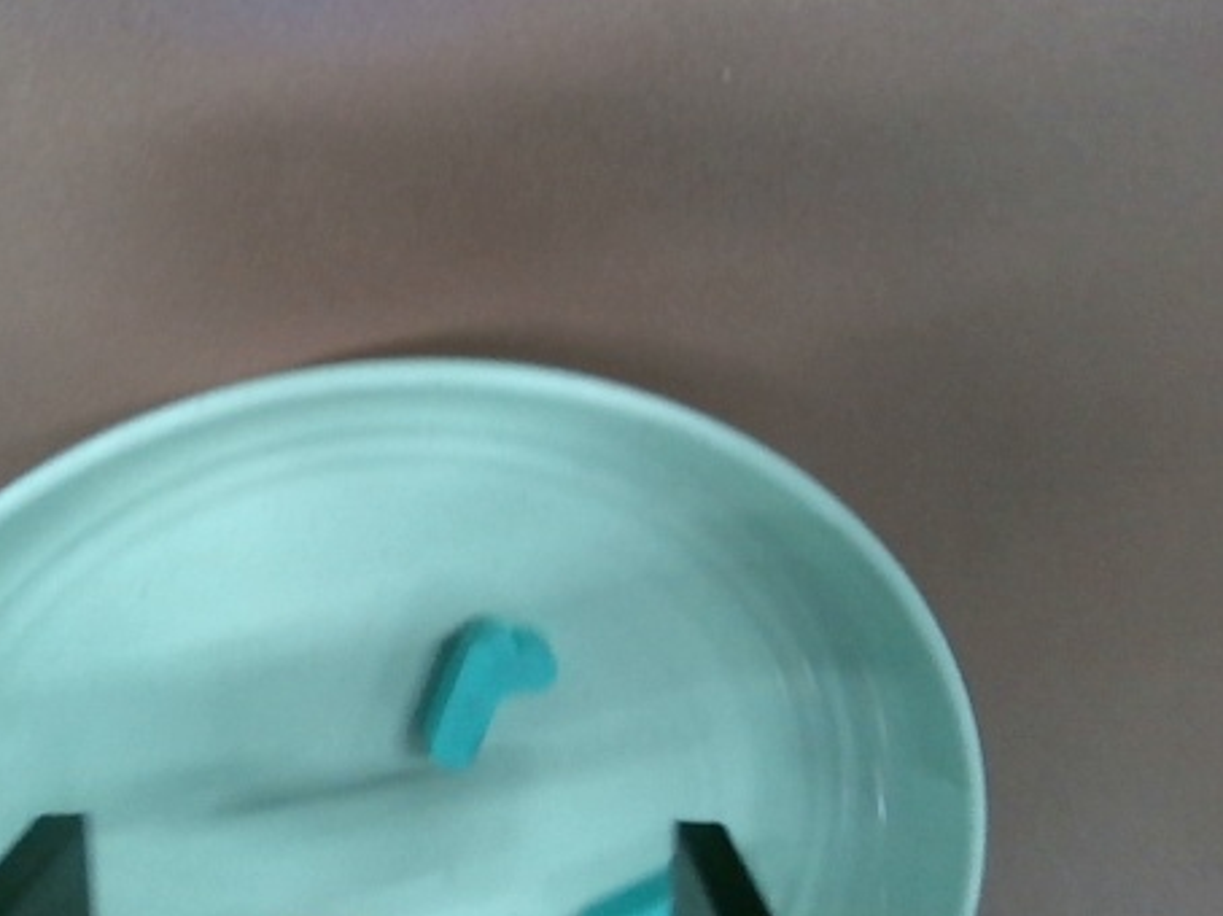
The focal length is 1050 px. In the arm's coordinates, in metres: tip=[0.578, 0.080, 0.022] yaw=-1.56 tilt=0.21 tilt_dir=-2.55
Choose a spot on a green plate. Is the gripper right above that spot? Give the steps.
Green plate: at (173, 639)
Spot straight below the gripper: (383, 777)
Gap right in the image ~ -0.033 m
Gap up in the image ~ 0.029 m
Image right, in the arm's axes = (cos(yaw), sin(yaw)) = (cos(-1.56), sin(-1.56)) = (0.011, -1.000)
Image up, in the arm's axes = (-sin(yaw), cos(yaw)) = (1.000, 0.011)
Move = gap right * image right + gap up * image up = -0.033 * (0.011, -1.000) + 0.029 * (1.000, 0.011) = (0.029, 0.033) m
Goal = tip + move = (0.578, 0.080) + (0.029, 0.033) = (0.607, 0.113) m
Distance to move = sqrt(0.029**2 + 0.033**2) = 0.044 m
Lined up (within 0.02 m)? 0.044 >= 0.02, so no
